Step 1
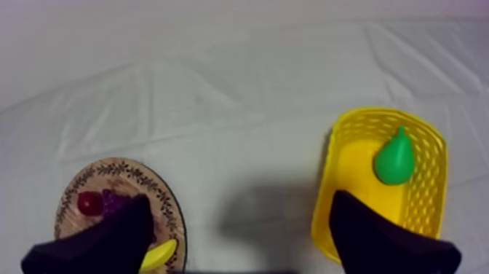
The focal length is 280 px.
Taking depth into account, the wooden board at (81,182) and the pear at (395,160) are 562 mm apart.
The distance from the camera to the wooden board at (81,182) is 483 mm.
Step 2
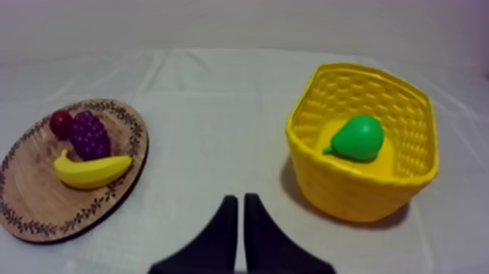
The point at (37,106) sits 495 mm from the camera.
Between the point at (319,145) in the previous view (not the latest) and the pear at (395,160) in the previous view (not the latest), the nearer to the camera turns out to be the pear at (395,160) in the previous view (not the latest).
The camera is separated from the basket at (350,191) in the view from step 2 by 279 mm.
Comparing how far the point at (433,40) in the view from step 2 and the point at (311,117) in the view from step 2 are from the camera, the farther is the point at (433,40) in the view from step 2.
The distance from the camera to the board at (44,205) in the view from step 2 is 323 mm.
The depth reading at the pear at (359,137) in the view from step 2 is 380 mm.
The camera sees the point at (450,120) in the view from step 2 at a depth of 477 mm.
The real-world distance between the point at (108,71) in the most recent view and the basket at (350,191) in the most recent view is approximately 571 mm.
